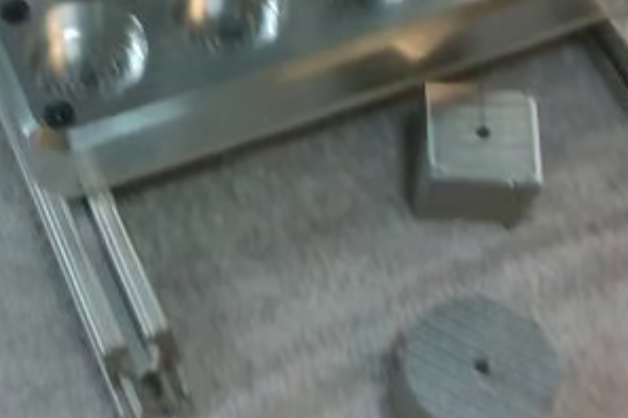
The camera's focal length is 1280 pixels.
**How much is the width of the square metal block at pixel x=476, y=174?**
Around 41 mm

